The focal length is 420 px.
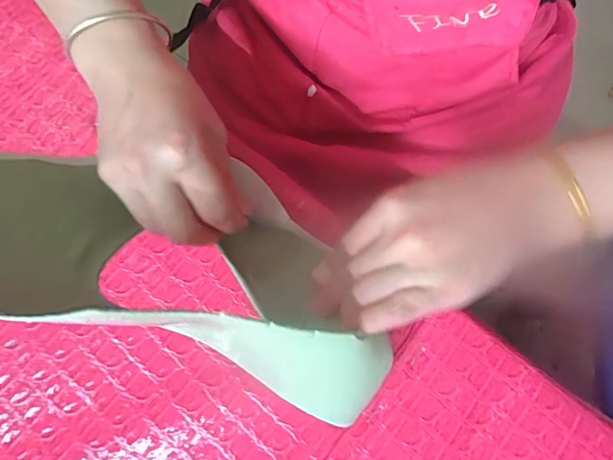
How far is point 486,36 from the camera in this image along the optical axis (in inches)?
9.86

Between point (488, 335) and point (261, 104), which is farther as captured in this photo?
point (261, 104)

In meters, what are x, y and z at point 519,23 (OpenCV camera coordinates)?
(0.129, -0.126, 0.234)

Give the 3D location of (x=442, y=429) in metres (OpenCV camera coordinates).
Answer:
(0.079, 0.112, 0.251)

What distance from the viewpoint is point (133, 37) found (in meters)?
0.217

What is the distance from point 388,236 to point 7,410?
245mm

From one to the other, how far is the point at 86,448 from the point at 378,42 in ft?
1.001

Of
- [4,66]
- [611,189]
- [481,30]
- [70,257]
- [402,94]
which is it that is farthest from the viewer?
[402,94]

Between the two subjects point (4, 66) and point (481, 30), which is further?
point (4, 66)

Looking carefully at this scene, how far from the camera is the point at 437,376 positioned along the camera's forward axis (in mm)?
254

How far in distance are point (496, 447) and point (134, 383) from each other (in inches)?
8.45

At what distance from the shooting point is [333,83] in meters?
0.368

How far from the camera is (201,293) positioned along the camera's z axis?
0.270 metres

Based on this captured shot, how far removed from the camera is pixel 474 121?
14.41 inches

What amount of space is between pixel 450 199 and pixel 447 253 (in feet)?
0.088

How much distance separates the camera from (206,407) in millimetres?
260

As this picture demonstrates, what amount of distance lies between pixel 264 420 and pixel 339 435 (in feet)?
0.146

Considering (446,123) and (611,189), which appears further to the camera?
(446,123)

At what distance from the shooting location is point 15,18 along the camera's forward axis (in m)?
0.293

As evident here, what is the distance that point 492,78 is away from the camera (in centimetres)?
33.3

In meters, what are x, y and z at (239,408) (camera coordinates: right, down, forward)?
(-0.038, 0.102, 0.261)

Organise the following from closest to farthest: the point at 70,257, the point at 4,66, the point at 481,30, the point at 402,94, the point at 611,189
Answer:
the point at 611,189 < the point at 70,257 < the point at 481,30 < the point at 4,66 < the point at 402,94

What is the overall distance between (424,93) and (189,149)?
0.773 ft
